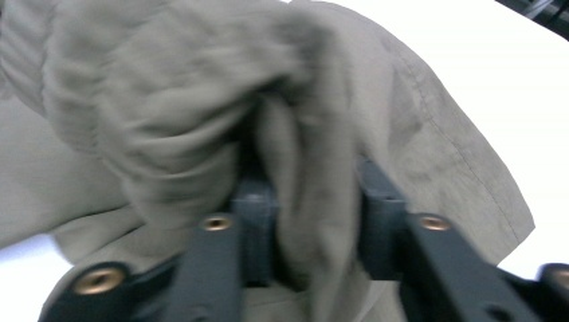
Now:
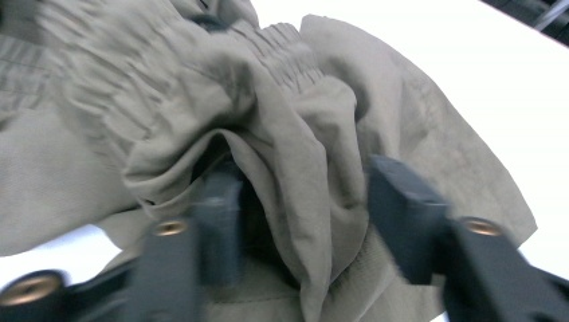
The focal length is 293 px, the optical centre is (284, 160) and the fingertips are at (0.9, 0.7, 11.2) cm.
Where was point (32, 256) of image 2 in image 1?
out of view
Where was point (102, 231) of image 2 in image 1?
[52, 241]
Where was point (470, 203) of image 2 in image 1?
[466, 201]
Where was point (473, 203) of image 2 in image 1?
[468, 201]
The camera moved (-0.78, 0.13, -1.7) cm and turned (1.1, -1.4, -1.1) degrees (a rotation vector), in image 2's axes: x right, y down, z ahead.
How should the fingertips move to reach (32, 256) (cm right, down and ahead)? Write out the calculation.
Match in image 1: out of view, so can't triangulate
Depth by eye: about 13.8 cm
Right of the camera: about -12.0 cm
Down from the camera: about 4.6 cm
From the fingertips = (right, down, depth) - fingertips = (-12.0, 4.6, 13.8) - (0.9, 0.7, 11.2) = (-12.9, 3.9, 2.6) cm
Would closing now pinch that exact spot? no
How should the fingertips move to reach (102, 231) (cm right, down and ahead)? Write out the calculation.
Match in image 1: (52, 241)
Lens distortion: small
With the camera's turn undone = (52, 241) rotated by (-1.1, 1.4, 1.1) degrees = (61, 241)
Shift in x = 61 - 102 = -41 px
Pixels from centre = 61 - 284 = -223 px
Depth = (focal length * move right - pixels from centre * move ahead) / shift = (293 * (-0.78) - (-223) * (-1.7)) / (-41) = (-228.54 - 379.1) / (-41) = -607.64 / (-41) = 14.8 cm
Right of the camera = (x - centre x) * depth / focal length = (102 - 284) * 14.8 / 293 = -9.2 cm
Down from the camera = (y - centre y) * depth / focal length = (231 - 160) * 14.8 / 293 = 3.6 cm
From the fingertips = (right, down, depth) - fingertips = (-9.2, 3.6, 14.8) - (0.9, 0.7, 11.2) = (-10.1, 2.9, 3.6) cm
Would closing now pinch that exact spot? no
